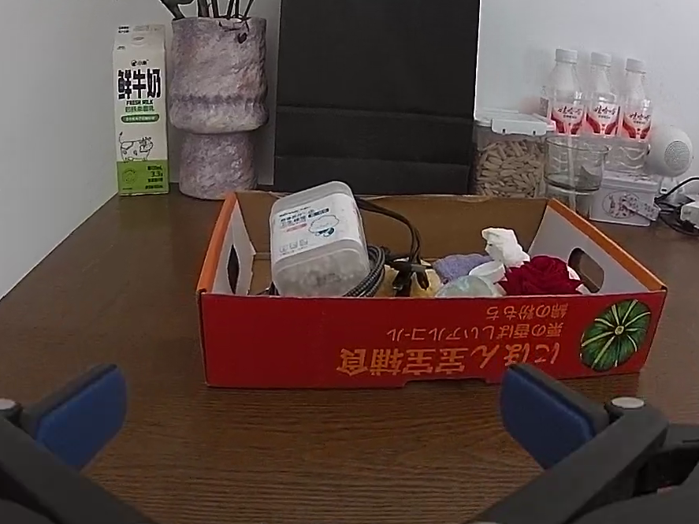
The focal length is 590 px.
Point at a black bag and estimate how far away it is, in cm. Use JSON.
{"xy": [379, 75], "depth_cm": 71.6}
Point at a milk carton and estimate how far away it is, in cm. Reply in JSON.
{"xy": [140, 110], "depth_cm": 75.2}
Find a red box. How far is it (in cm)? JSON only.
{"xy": [422, 339], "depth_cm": 36.4}
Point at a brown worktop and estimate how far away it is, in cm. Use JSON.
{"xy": [131, 280], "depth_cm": 53.1}
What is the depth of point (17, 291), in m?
0.49
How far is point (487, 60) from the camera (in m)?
0.81
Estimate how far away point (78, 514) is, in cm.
6.2
